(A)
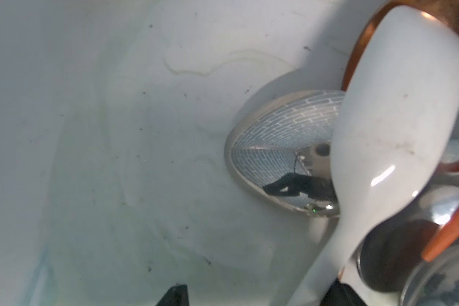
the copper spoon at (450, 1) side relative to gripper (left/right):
Right
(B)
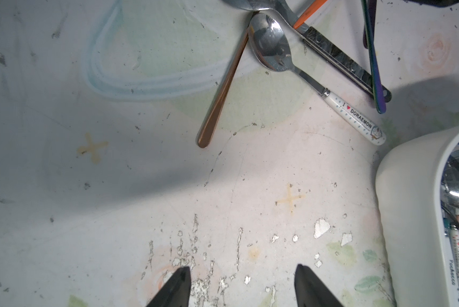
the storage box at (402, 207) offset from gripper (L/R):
Right 149 millimeters
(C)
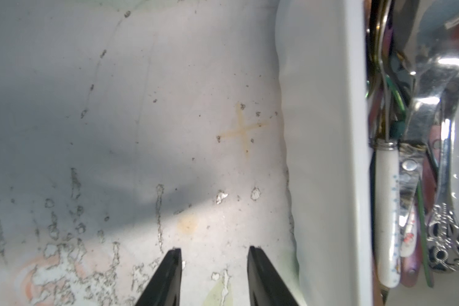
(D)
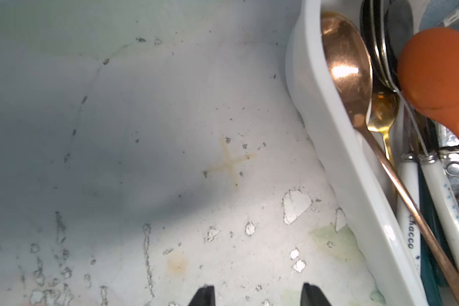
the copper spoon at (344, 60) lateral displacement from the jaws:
Right 41 millimeters
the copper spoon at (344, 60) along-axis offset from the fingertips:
63 millimeters
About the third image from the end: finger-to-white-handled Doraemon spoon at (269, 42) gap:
171 millimeters
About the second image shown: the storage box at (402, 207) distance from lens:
169 millimeters
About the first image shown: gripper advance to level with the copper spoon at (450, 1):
30 millimeters
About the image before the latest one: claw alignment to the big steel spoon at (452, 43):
Right 114 millimeters; up 78 millimeters
